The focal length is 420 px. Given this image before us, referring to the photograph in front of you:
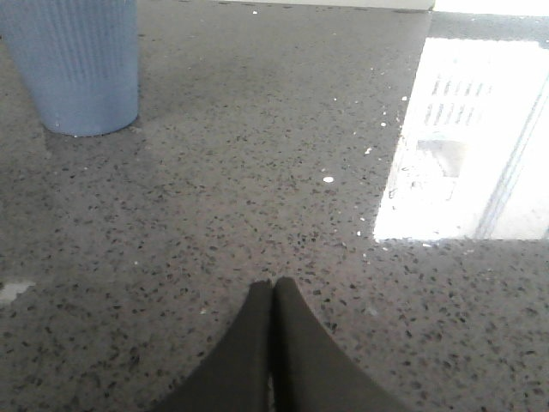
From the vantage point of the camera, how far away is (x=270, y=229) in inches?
7.82

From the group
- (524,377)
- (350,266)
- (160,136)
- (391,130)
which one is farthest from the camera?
(391,130)

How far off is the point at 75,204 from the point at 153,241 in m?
0.047

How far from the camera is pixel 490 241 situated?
206 millimetres

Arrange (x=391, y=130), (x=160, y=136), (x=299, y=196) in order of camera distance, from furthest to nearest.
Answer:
(x=391, y=130), (x=160, y=136), (x=299, y=196)

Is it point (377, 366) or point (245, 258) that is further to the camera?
point (245, 258)

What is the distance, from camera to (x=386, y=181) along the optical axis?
0.781 feet

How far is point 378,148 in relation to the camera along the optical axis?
261 mm

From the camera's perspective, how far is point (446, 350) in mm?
156

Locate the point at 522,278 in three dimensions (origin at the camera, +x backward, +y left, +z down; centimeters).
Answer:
(-18.7, -11.0, 3.6)

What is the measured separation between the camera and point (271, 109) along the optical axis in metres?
0.288

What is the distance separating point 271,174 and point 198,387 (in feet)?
0.558

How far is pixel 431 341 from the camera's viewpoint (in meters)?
0.159

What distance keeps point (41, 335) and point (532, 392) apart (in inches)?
6.78

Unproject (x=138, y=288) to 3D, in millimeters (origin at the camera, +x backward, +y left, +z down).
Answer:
(-169, 53, 37)

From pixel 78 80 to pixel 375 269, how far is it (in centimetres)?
17.6

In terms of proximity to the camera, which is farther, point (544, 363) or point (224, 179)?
point (224, 179)

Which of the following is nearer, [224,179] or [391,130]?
[224,179]

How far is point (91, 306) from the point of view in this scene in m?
0.162

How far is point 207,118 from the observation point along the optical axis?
27.2cm

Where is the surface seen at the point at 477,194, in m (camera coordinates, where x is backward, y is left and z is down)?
(-0.241, -0.116, -0.001)

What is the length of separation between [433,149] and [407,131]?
22 mm

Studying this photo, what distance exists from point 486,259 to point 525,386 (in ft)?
0.202
